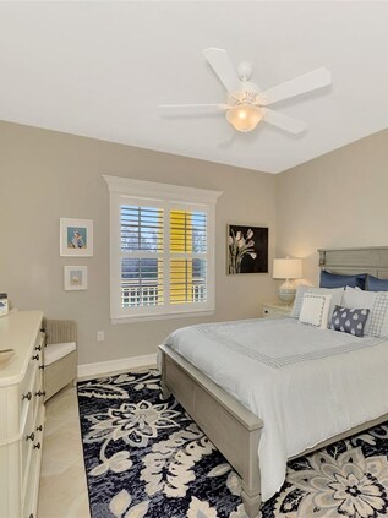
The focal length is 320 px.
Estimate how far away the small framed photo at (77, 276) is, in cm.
358.4
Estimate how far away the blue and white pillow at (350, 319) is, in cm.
277.9
